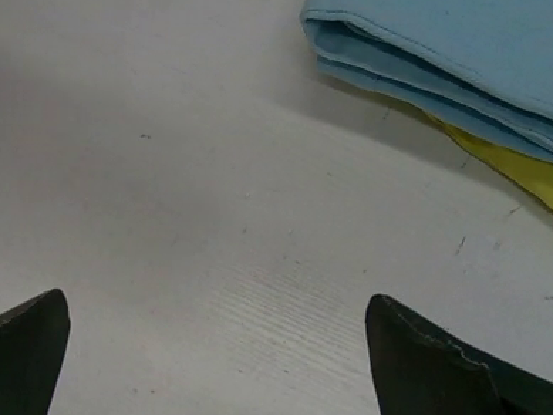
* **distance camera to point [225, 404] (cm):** 33.4
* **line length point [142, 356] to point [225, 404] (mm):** 60
